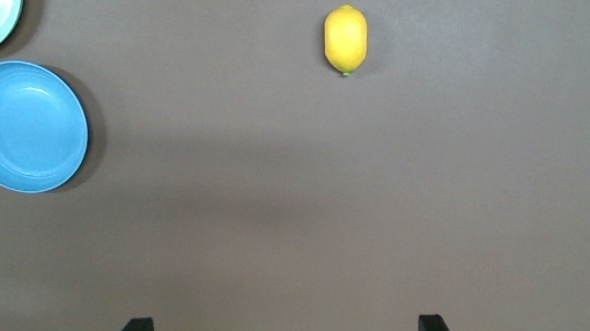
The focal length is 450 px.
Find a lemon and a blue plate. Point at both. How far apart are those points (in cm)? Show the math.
Lemon: pixel (346, 21), depth ≈ 58.4 cm
Blue plate: pixel (22, 127), depth ≈ 68.0 cm
Gap across the image ≈ 50.7 cm
Depth gap = 68.0 - 58.4 = 9.6 cm
Distance = √(gap across the image² + depth gap²) = √(50.7² + 9.6²) = 51.6 cm
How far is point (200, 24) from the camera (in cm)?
65.1
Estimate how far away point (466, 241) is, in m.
0.687
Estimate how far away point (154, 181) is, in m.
0.696
